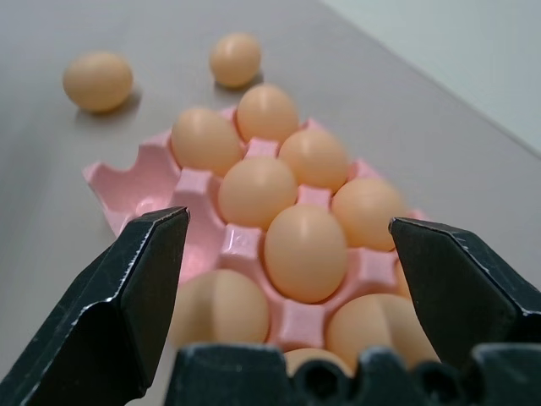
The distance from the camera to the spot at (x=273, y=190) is 157 mm.
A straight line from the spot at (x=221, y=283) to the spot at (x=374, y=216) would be 77 mm long.
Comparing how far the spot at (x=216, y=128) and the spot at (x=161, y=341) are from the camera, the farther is the spot at (x=216, y=128).
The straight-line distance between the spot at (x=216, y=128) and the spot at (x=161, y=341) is 134 mm.
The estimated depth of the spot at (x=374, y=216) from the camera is 155 mm.
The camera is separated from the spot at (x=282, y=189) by 159 mm.
